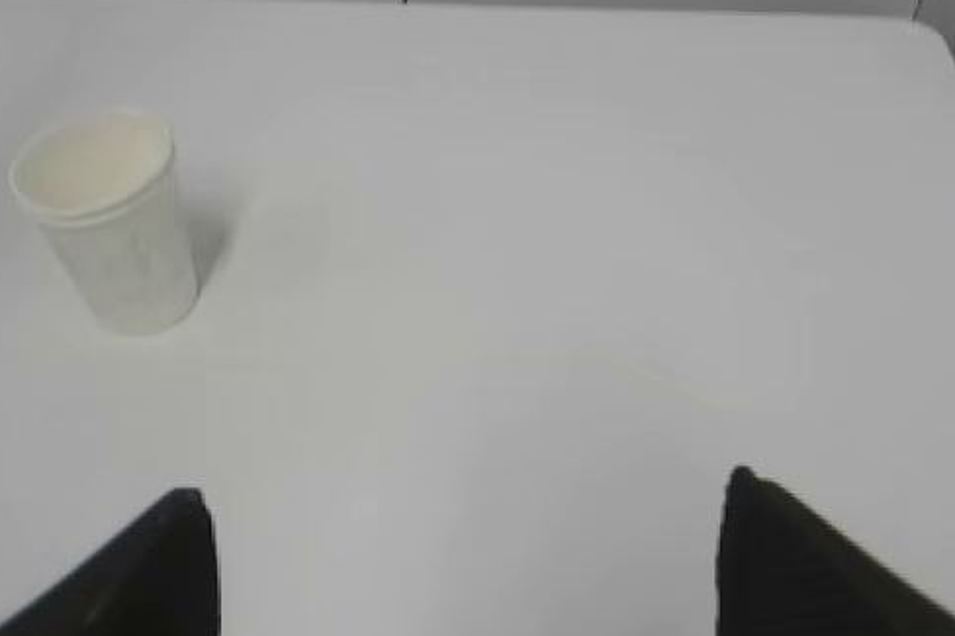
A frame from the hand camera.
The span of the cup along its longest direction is 11 cm.
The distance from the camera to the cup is 43 cm.
